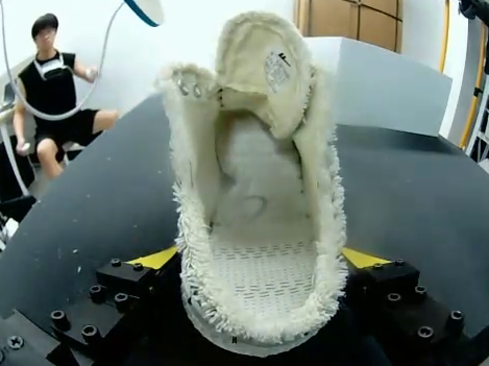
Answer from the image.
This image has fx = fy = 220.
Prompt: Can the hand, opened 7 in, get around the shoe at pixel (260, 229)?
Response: yes

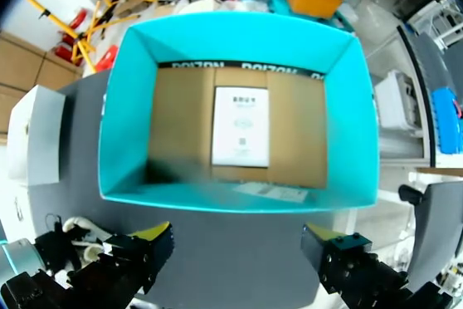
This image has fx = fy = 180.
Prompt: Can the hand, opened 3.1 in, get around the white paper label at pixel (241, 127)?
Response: no

